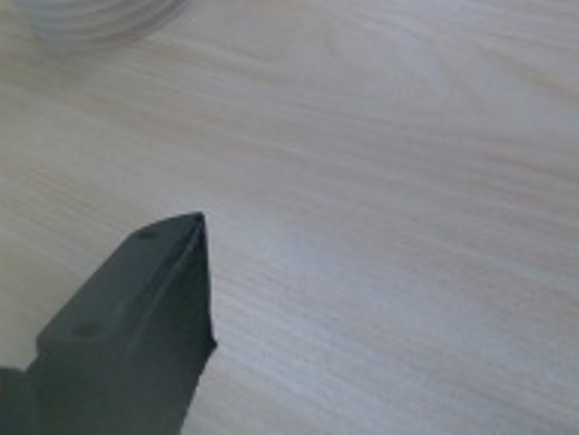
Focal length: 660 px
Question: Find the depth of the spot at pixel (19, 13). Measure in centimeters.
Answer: around 26.8 cm

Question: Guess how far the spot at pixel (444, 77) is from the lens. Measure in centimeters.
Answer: around 19.4 cm

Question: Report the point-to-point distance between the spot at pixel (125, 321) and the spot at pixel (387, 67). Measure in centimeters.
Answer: around 14.9 cm

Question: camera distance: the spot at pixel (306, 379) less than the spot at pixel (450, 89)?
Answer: yes

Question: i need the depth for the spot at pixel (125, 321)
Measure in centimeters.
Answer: around 7.4 cm

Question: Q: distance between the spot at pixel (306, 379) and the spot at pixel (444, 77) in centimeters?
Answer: around 10.0 cm

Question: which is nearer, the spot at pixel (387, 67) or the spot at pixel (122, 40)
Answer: the spot at pixel (387, 67)

